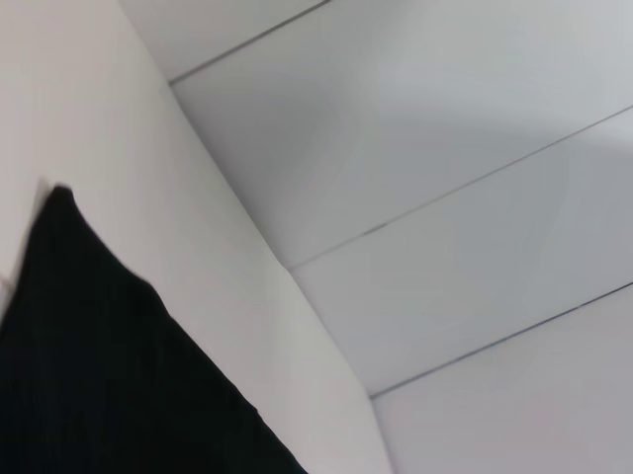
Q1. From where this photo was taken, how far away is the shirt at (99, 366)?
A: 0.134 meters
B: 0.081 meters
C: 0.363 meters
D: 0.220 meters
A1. C

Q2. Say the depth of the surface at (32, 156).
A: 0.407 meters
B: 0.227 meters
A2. A

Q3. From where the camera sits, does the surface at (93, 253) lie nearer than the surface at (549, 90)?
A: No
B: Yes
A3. B

